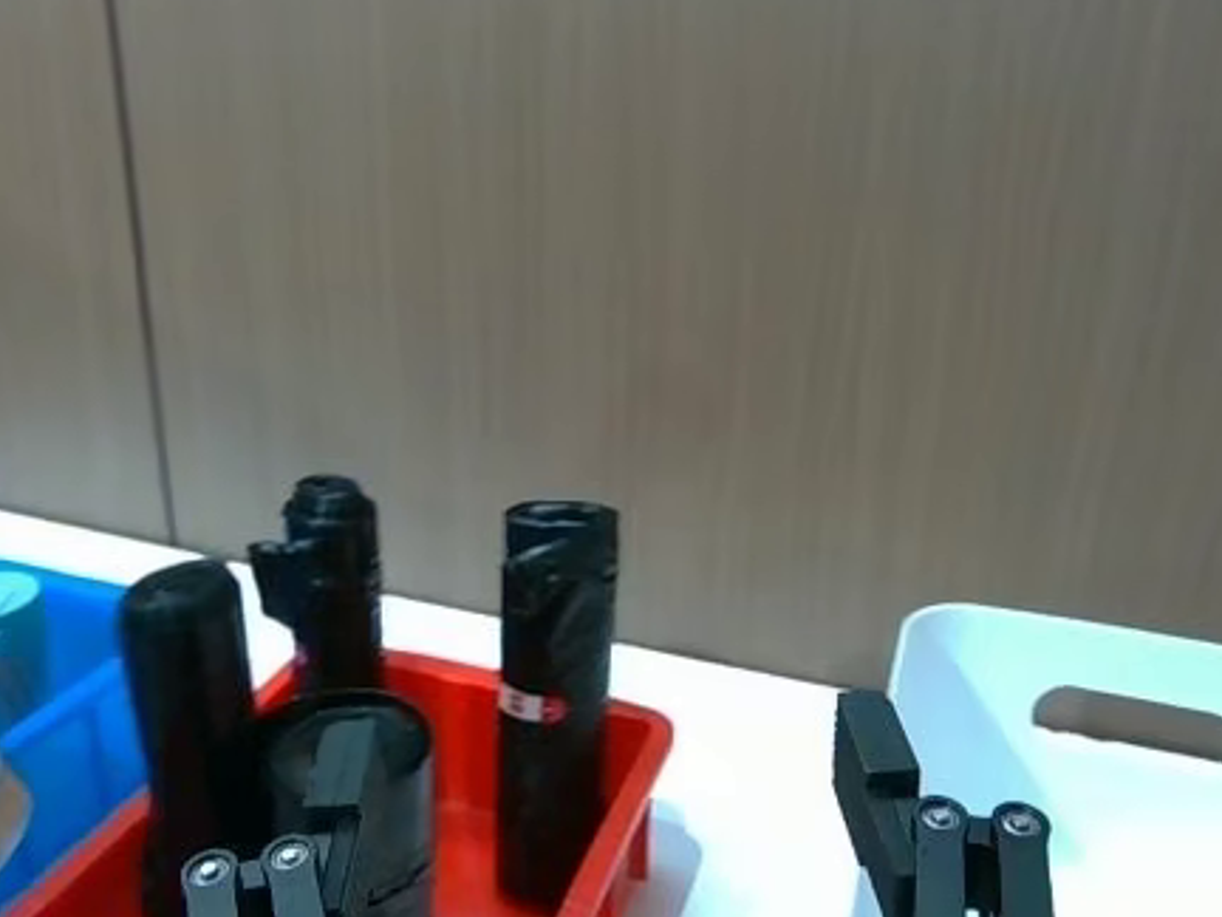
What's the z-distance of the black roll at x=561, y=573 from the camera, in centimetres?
~41.8 centimetres
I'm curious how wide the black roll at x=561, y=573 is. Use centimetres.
~4.0 centimetres
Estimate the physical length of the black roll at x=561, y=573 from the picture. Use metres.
~0.163 metres
